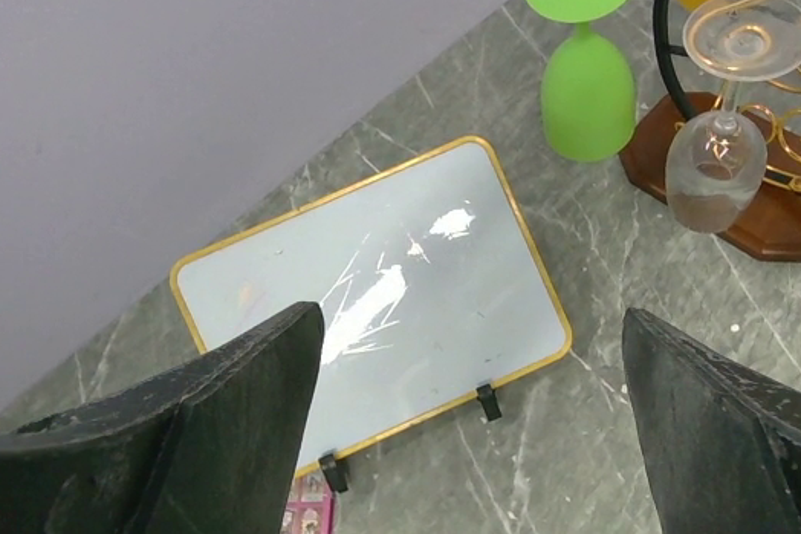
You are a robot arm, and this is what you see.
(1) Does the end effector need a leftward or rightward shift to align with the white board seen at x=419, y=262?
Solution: left
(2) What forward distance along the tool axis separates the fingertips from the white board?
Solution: roughly 24.0 cm
